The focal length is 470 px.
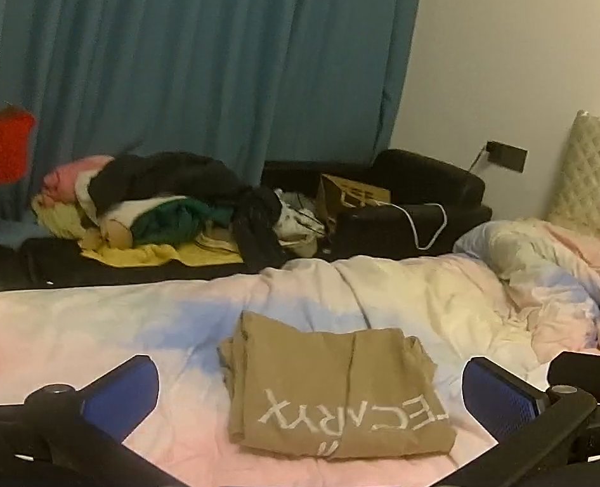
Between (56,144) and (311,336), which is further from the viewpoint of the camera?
(56,144)

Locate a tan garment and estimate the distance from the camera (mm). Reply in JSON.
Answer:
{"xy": [339, 392], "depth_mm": 585}

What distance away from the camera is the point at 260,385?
56.2cm

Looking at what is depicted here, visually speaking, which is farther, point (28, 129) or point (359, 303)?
point (28, 129)

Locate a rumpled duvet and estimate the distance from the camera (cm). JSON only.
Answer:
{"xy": [593, 288], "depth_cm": 96.0}

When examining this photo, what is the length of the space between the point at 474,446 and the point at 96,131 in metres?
1.60

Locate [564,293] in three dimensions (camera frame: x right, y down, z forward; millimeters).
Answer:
(573, 107, 909)

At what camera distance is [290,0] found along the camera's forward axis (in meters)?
1.79

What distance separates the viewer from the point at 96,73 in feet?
5.05

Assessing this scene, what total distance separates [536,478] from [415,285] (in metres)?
0.92

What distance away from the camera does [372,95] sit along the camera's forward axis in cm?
217.8

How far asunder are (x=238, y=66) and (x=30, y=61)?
825 mm

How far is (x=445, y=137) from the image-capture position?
1985 mm

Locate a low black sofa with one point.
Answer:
(403, 199)

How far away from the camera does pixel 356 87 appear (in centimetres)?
212.4

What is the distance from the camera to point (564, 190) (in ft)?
4.65

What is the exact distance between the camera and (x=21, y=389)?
0.52 meters

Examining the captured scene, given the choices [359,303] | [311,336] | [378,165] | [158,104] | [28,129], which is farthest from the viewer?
[378,165]

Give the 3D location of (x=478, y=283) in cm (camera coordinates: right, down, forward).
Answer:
(41.4, 9.3, 104.5)

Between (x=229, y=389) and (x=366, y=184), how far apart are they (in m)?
1.67
